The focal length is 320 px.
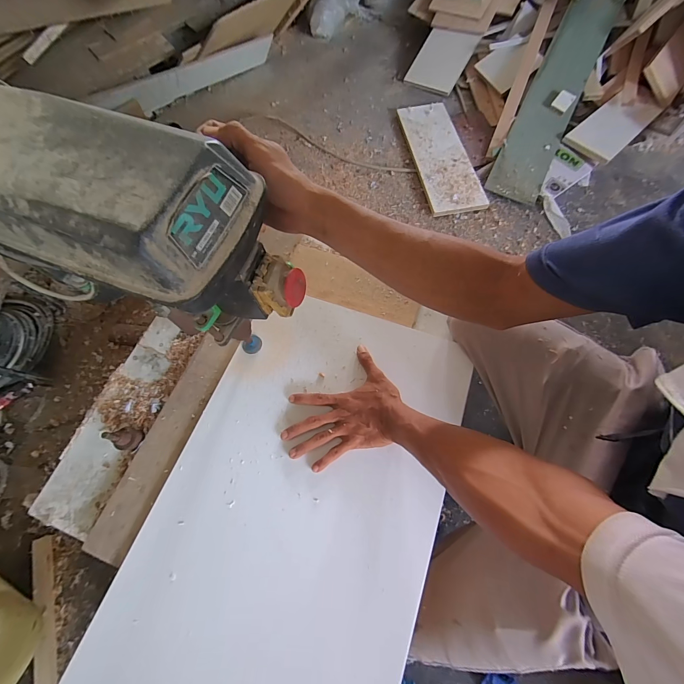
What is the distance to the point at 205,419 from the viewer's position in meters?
0.520

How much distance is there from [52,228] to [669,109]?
1.649 meters

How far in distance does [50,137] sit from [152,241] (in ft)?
0.467

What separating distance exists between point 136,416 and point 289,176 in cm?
47.2

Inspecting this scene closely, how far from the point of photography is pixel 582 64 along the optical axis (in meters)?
1.034

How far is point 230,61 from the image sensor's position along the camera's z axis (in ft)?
3.814

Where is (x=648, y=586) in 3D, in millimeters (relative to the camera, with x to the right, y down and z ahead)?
(166, 133, 173)

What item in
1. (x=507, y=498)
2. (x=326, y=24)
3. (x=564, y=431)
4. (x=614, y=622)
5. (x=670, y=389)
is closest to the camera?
(x=614, y=622)

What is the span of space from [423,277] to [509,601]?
17.89 inches

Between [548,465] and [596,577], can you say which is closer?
[596,577]

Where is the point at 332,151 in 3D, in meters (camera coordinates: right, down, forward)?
(-0.034, -0.640, 1.080)

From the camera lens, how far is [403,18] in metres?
1.298

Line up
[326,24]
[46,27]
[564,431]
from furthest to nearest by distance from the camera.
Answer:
[326,24] > [46,27] > [564,431]

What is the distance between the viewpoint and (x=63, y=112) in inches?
10.62

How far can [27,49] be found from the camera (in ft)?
2.546

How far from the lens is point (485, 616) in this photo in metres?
0.437

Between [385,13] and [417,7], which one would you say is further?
[385,13]

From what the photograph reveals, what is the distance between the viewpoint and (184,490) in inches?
18.87

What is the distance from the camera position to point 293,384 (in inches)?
21.14

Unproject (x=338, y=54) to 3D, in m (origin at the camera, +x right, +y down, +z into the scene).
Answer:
(-0.015, -1.159, 1.297)

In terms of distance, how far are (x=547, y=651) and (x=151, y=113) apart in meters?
1.719

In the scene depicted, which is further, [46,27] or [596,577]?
[46,27]

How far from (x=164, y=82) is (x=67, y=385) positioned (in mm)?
991
